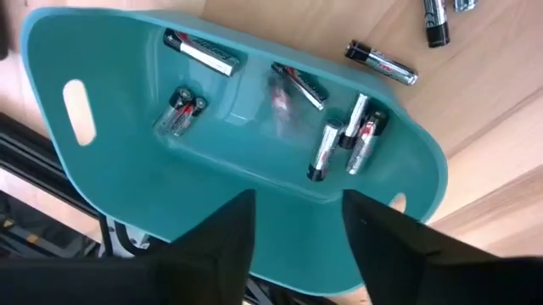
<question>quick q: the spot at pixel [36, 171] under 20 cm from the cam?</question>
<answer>no</answer>
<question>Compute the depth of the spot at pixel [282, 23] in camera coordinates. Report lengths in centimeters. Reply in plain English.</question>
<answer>It's 16.7 cm away.</answer>
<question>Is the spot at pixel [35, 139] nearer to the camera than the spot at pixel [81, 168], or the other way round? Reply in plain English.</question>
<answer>That would be the spot at pixel [81, 168].</answer>
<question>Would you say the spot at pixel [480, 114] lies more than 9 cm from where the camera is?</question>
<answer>yes</answer>
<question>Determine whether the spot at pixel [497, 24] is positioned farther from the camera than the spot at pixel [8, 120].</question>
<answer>no</answer>
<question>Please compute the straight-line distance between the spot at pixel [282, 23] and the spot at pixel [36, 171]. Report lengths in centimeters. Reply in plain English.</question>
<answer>Estimated: 41.3 cm.</answer>
